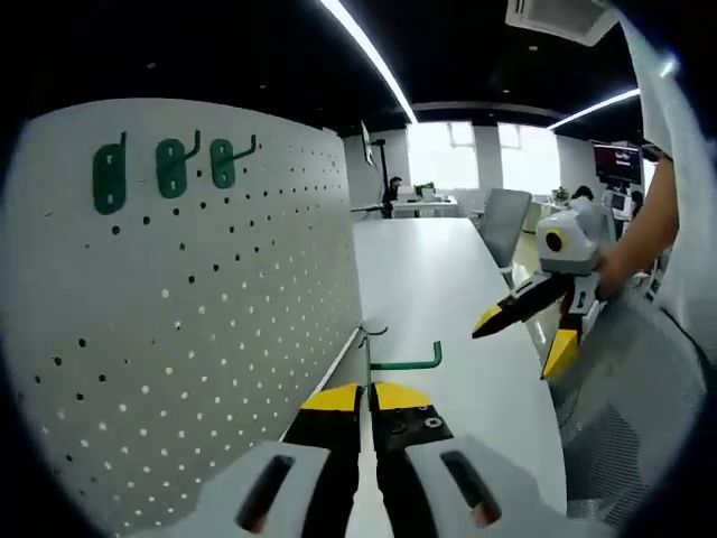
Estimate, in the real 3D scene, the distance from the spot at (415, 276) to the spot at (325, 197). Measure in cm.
46.1
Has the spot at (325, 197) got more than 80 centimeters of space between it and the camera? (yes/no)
no
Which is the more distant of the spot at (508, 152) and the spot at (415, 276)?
spot at (508, 152)
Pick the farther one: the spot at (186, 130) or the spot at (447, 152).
spot at (447, 152)
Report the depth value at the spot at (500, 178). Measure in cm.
463.9
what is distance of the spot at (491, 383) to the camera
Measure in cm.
29.1
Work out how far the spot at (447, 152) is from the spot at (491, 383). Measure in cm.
577.0
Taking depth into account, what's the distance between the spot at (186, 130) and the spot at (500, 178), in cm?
608.3
